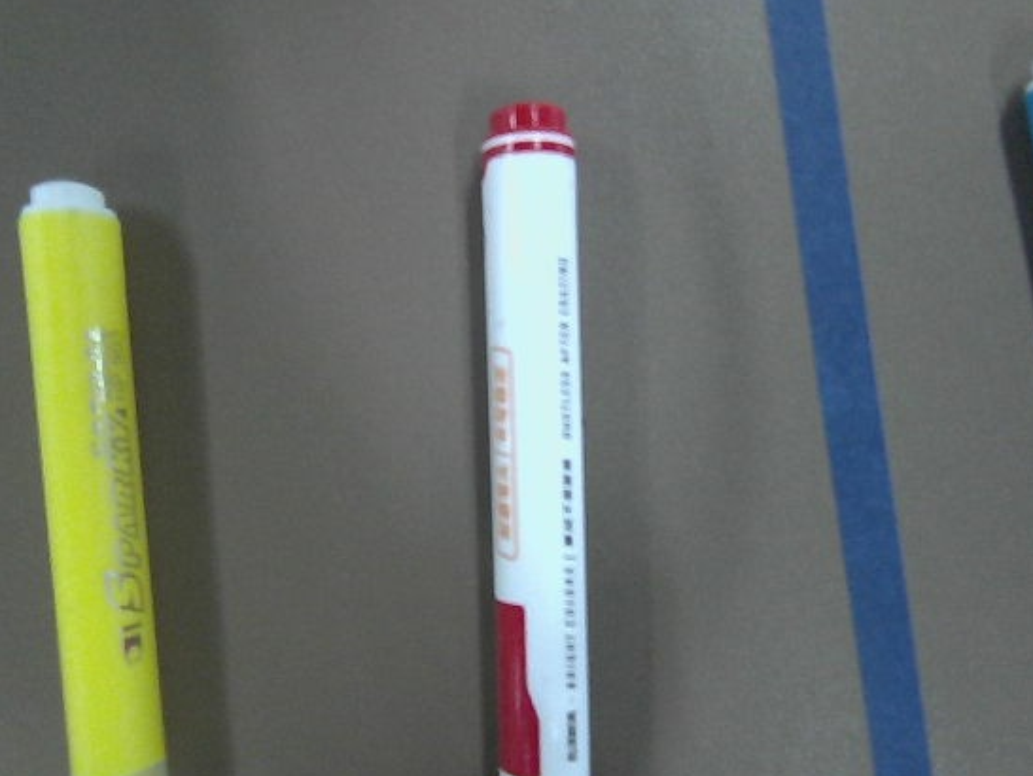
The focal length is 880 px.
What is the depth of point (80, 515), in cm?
14.2
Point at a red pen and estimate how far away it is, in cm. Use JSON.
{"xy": [540, 530], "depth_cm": 13.9}
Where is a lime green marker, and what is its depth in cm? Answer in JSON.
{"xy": [69, 226], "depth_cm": 14.1}
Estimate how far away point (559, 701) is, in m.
0.14
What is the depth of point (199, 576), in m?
0.16
